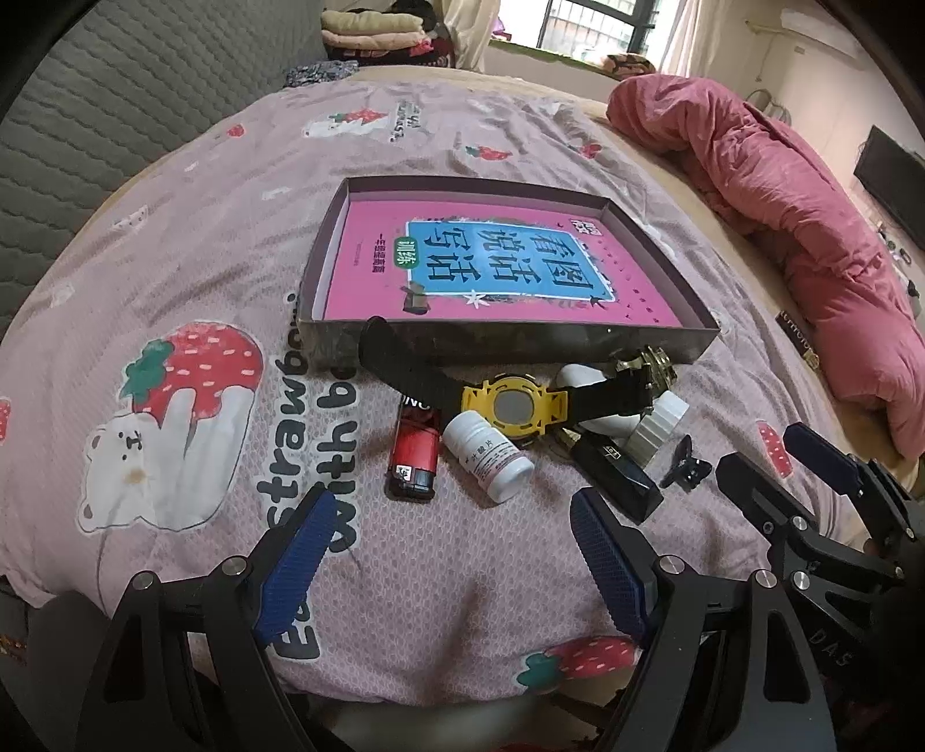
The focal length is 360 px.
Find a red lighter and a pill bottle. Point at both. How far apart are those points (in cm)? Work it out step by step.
Red lighter: at (412, 463), depth ≈ 17.9 cm
Pill bottle: at (486, 453), depth ≈ 17.3 cm
Offset across the image ≈ 3.8 cm
Depth offset = 17.9 − 17.3 = 0.6 cm
Straight-line distance = √(offset across the image² + depth offset²) = √(3.8² + 0.6²) = 3.8 cm
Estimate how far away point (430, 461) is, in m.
0.183
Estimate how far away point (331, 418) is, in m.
0.192
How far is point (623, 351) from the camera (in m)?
0.230
